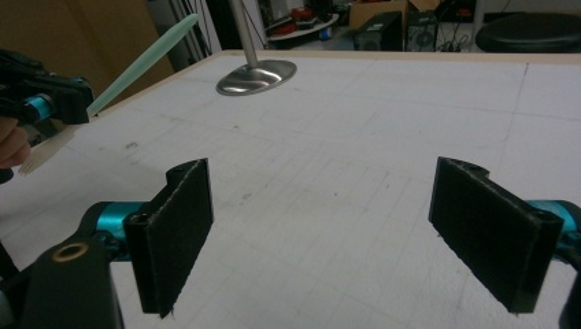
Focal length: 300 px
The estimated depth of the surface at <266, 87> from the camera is 48.3 cm.
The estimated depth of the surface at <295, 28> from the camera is 310.7 cm.
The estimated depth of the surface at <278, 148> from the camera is 33.6 cm.
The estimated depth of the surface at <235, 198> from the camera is 28.3 cm.
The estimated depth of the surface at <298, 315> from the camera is 18.2 cm.
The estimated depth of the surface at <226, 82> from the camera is 52.4 cm.
